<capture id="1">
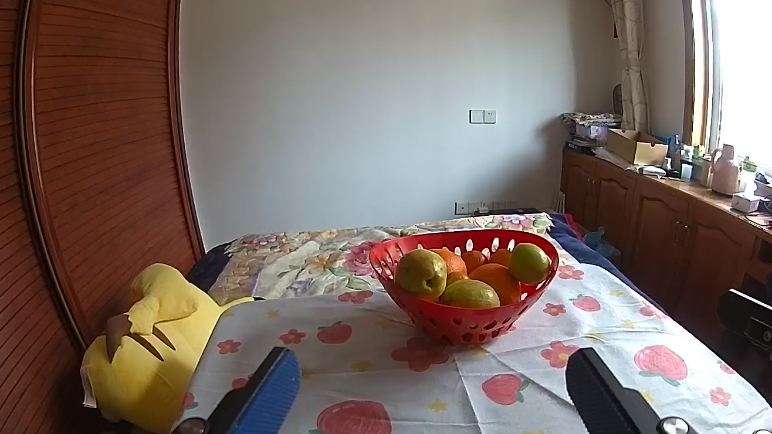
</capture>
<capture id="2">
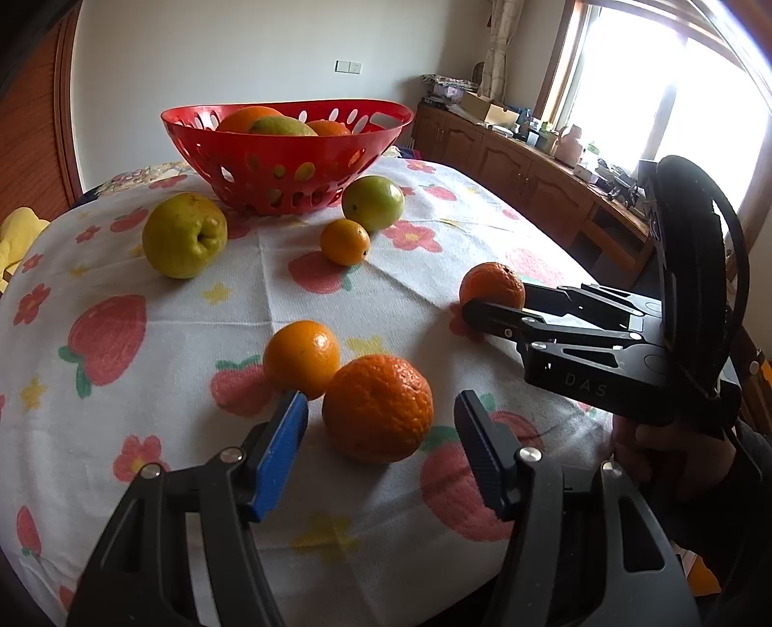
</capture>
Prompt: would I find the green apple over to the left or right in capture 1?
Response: right

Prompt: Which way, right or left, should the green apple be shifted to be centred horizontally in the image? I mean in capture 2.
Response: right

